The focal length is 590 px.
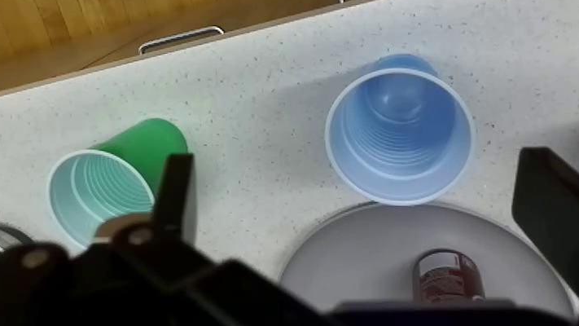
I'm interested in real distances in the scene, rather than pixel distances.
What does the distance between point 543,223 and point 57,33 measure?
1523mm

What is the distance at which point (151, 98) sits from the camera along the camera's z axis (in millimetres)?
535

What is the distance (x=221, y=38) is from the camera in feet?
1.641

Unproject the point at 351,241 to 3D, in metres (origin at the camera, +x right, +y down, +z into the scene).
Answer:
(0.055, 0.070, 0.551)

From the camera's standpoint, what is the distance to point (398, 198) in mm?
399

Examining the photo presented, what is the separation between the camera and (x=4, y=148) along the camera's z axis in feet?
1.936

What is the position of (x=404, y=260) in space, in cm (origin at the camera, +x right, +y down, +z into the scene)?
(10.1, 8.5, 54.9)

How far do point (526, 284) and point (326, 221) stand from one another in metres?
0.176

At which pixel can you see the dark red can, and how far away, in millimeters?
[447, 279], 493 millimeters

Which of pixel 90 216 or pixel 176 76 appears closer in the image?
pixel 90 216

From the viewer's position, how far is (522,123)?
1.581 ft

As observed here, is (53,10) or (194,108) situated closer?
(194,108)

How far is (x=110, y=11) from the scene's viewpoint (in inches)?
56.29

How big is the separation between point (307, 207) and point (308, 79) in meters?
0.122

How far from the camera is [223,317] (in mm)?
87

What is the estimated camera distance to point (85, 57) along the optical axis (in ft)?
4.029

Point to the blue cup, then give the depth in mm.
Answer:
[400,134], 478 mm

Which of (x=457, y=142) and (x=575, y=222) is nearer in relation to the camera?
(x=575, y=222)

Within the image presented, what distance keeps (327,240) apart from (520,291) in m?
0.168
